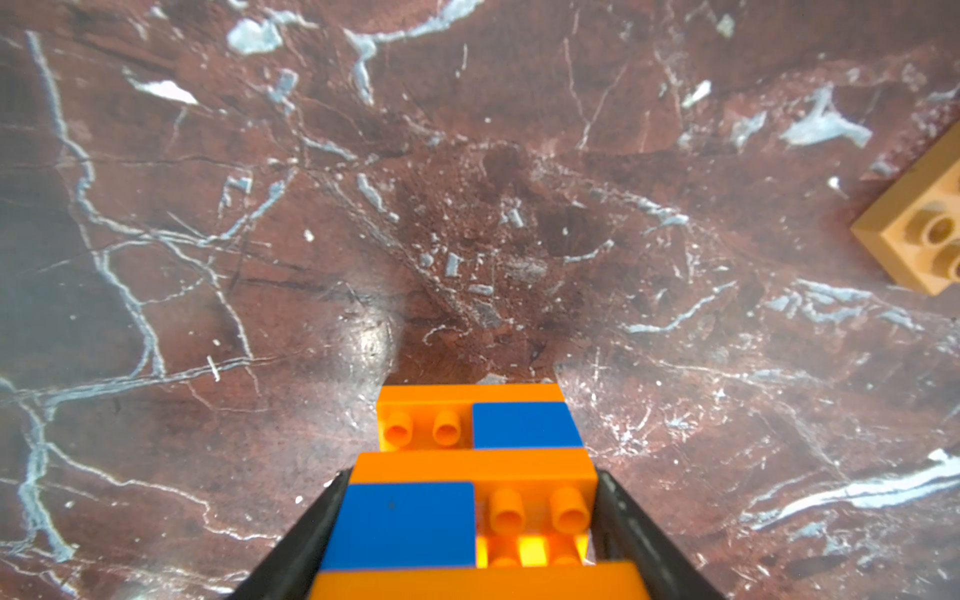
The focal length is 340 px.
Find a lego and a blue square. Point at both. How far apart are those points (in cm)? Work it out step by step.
Lego: at (535, 488), depth ≈ 8.2 cm
Blue square: at (405, 526), depth ≈ 7.1 cm
Difference in the image plane ≈ 2.9 cm
Depth difference = 8.2 - 7.1 = 1.1 cm
Distance = sqrt(difference in the image plane^2 + depth difference^2) = sqrt(2.9^2 + 1.1^2) = 3.1 cm
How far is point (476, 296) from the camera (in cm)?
11.1
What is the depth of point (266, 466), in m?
0.131
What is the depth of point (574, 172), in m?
0.099
